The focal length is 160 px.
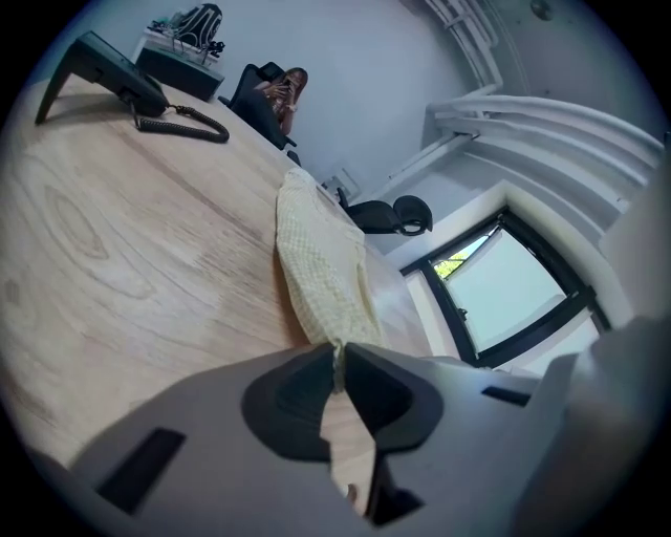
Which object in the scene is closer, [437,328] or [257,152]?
[257,152]

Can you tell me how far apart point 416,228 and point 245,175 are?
740 millimetres

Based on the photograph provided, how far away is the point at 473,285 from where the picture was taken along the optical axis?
1073mm

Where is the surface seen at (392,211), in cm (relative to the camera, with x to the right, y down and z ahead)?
(23.4, -22.4, 60.3)

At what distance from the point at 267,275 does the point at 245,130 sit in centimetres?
42.8

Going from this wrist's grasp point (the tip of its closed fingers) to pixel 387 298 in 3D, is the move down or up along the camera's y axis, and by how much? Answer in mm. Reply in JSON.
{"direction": "down", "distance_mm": 42}

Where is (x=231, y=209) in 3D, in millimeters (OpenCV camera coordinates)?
(-128, -70, 167)

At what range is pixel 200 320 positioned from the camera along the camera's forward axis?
0.304 ft

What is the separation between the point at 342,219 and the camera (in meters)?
0.513

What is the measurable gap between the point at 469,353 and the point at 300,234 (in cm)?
113.7

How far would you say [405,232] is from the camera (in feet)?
2.380

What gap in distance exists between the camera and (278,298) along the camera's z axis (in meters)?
0.162

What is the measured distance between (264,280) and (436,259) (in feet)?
4.474

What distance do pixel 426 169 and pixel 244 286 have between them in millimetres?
1827

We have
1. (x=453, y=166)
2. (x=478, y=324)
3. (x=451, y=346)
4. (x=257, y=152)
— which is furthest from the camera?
(x=453, y=166)

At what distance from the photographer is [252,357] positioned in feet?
0.357

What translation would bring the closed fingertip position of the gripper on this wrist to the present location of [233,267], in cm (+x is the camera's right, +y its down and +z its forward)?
(-10.7, -5.2, 2.7)

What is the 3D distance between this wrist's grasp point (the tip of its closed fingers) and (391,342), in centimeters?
26.6

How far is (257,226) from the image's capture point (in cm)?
19.0

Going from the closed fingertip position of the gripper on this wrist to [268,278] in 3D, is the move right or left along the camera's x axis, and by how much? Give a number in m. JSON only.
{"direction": "left", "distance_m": 0.081}

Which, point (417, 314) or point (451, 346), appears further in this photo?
point (451, 346)

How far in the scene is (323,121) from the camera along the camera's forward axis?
4.045ft

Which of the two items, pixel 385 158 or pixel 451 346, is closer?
pixel 451 346

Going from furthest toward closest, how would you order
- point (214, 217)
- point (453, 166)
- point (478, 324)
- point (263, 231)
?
1. point (453, 166)
2. point (478, 324)
3. point (263, 231)
4. point (214, 217)

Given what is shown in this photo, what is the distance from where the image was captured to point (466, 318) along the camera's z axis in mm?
1039

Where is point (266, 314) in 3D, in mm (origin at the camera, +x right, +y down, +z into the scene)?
(-66, 46, 142)

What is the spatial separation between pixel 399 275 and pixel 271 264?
0.775 meters
